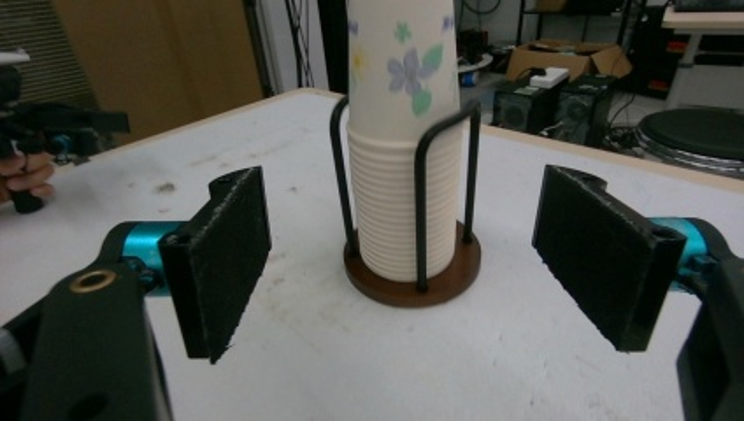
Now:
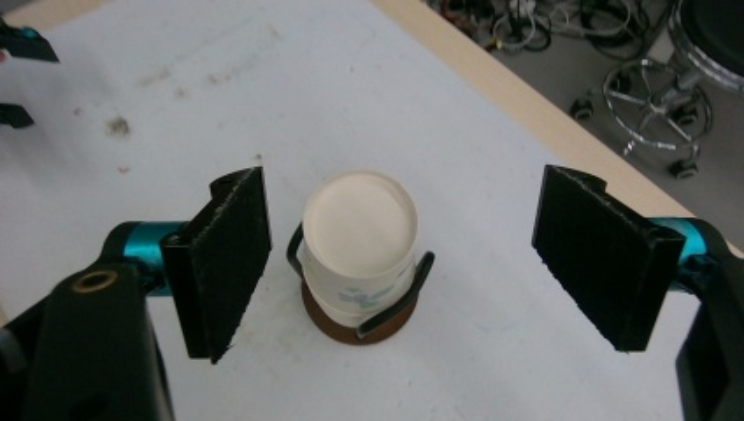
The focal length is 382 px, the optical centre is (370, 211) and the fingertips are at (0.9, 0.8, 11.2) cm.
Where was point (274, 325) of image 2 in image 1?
[313, 302]
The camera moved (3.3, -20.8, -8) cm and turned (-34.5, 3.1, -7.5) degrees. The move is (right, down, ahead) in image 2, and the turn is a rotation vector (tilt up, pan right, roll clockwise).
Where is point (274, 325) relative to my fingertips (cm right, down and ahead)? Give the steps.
Match in image 1: (313, 302)
Lens distortion: small
Without the rotation = (313, 302) rotated by (34.5, -3.1, 7.5) degrees = (292, 53)
Shift in y = 53 - 325 = -272 px
Pixels from centre = 53 - 211 = -158 px
Depth = (focal length * move down - pixels from centre * move ahead) / shift = (382 * (-20.8) - (-158) * (-8)) / (-272) = (-7945.6 - 1264) / (-272) = -9209.6 / (-272) = 33.9 cm
Right of the camera = (x - centre x) * depth / focal length = (274 - 370) * 33.9 / 382 = -8.5 cm
Down from the camera = (y - centre y) * depth / focal length = (325 - 211) * 33.9 / 382 = 10.1 cm
From the fingertips = (right, down, depth) - fingertips = (-8.5, 10.1, 33.9) - (0.9, 0.8, 11.2) = (-9.4, 9.3, 22.7) cm
Would the fingertips close on that exact spot? no
